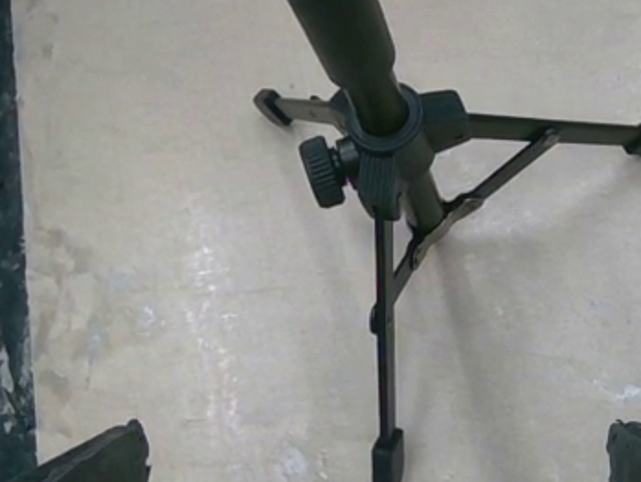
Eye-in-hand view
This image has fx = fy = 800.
sensor-to-spot at [583, 258] distance (centimetres) ... 29.0
the spot at [608, 385] depth (from camera) (centimetres) ... 27.1
the spot at [612, 116] depth (centimetres) ... 30.6
distance the spot at [21, 181] to the spot at [408, 59] (centimetres) ... 18.7
depth difference (the spot at [408, 59] farther than the spot at [551, 374]) (centimetres) ... 6.4
nearer item, the spot at [21, 181] vs the spot at [190, 341] ... spot at [190, 341]
